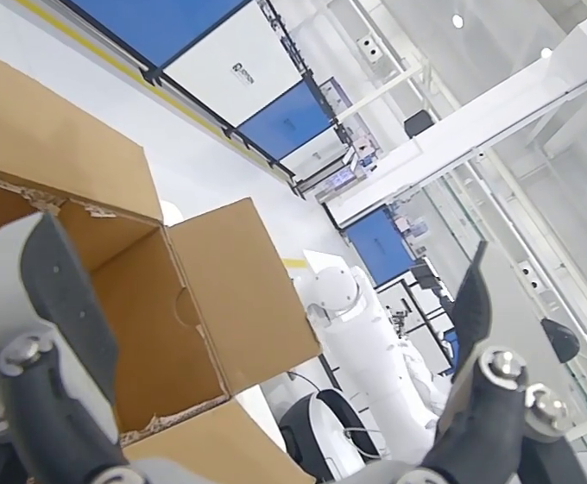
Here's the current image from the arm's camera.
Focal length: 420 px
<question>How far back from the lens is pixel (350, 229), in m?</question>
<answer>Around 6.70 m</answer>
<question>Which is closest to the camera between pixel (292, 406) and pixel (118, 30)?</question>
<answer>Pixel (292, 406)</answer>
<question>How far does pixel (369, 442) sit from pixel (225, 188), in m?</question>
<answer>Around 2.22 m</answer>
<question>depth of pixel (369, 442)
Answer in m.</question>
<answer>Around 2.13 m</answer>
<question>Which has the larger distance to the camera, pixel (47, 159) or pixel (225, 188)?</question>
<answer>Pixel (225, 188)</answer>
